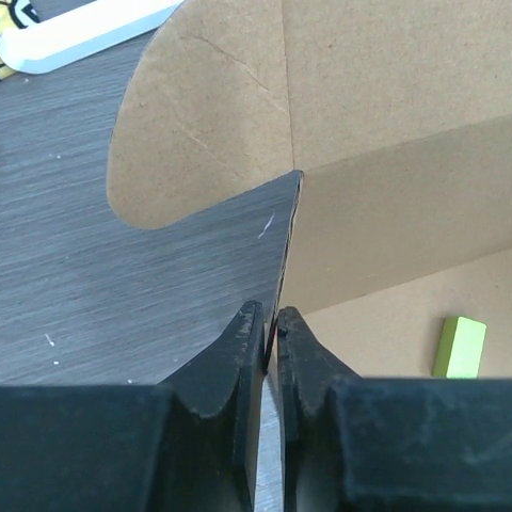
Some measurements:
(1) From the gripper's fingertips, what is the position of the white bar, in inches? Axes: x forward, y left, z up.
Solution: 8.4, 7.2, 7.3
